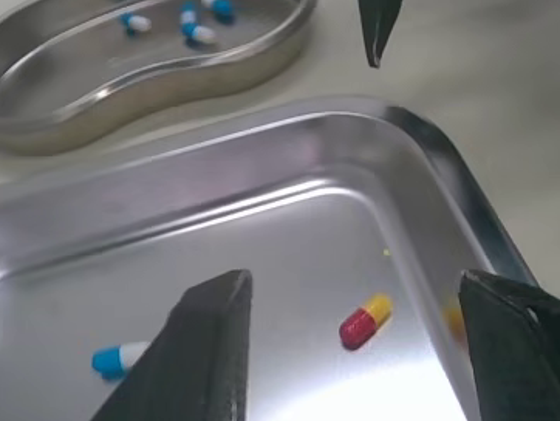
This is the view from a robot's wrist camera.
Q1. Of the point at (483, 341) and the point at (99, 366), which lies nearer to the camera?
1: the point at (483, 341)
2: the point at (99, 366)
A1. 1

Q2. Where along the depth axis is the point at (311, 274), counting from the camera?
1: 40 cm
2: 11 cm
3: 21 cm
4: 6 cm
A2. 3

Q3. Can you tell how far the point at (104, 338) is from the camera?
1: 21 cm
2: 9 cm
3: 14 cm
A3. 1

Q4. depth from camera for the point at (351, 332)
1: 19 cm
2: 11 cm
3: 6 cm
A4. 1

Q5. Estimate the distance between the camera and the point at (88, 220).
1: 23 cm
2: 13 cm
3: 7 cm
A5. 1

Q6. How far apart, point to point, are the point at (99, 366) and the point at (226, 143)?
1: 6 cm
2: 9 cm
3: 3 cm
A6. 2

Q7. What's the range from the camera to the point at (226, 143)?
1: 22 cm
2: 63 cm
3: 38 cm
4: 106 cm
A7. 1

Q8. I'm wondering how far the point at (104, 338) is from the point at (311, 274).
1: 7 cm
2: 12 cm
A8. 1

